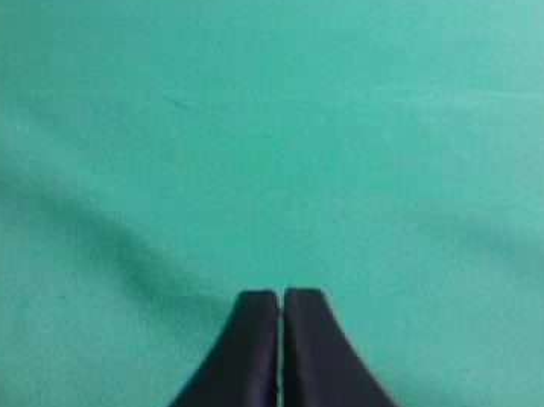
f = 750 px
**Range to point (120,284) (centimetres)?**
27 centimetres from the camera.

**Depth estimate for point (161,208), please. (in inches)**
Maybe 12 inches.

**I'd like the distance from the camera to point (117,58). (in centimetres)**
Depth: 36 centimetres.

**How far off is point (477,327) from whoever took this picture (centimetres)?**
Somewhere near 27 centimetres.

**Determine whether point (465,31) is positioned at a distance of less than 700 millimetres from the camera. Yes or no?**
Yes.

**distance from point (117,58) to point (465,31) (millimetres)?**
About 180 millimetres apart.

